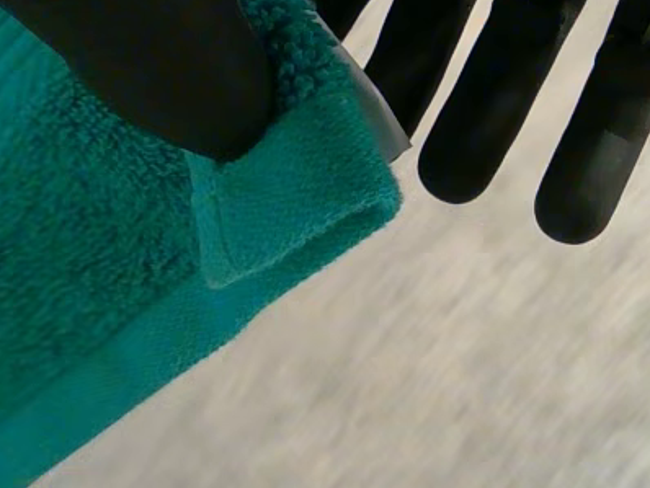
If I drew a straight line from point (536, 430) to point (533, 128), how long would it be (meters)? 0.277
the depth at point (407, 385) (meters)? 0.569
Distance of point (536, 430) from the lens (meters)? 0.578
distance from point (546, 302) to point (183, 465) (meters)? 0.347
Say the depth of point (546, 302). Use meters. 0.579
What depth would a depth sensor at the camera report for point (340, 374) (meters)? 0.565
